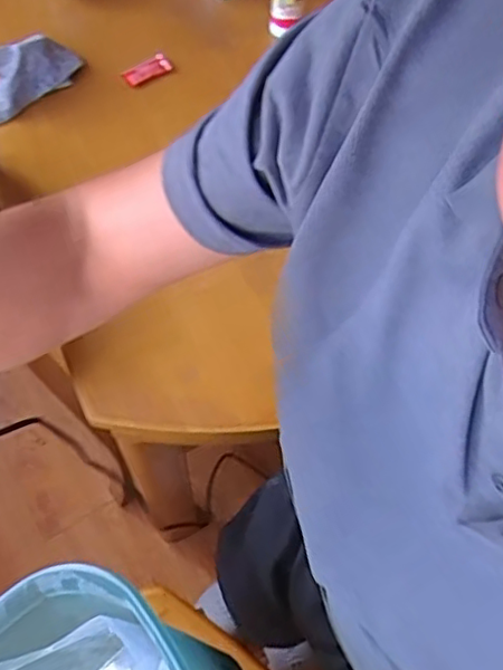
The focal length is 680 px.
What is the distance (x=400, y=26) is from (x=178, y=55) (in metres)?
0.91

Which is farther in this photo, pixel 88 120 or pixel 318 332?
pixel 88 120

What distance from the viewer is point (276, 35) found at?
110.7 cm

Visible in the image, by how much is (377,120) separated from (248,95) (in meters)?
0.07

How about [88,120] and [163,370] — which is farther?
[88,120]

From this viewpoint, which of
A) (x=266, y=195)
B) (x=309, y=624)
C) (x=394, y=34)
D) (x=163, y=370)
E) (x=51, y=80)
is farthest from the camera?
(x=51, y=80)

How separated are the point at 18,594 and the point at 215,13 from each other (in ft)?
3.01

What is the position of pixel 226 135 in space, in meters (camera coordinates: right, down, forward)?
(-0.012, -0.098, 0.327)

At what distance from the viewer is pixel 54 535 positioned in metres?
1.45

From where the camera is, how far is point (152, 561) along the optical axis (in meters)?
1.43

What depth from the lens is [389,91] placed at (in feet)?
0.90

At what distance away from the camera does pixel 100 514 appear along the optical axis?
1465 mm

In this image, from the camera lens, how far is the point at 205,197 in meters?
0.33

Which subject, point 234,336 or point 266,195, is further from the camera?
point 234,336

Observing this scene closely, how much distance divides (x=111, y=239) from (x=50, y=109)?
0.75m

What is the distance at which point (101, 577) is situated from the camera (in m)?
0.56

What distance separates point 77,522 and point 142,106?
2.927ft

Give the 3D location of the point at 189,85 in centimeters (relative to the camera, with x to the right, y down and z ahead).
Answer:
(-10.4, -41.8, 110.6)

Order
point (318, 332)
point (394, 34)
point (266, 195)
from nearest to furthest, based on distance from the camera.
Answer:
1. point (394, 34)
2. point (266, 195)
3. point (318, 332)

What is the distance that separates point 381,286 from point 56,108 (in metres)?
0.85

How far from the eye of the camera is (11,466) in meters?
1.46

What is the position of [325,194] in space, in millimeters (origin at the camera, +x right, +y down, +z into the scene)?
(33, -63, 303)

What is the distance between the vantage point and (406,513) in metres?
0.38
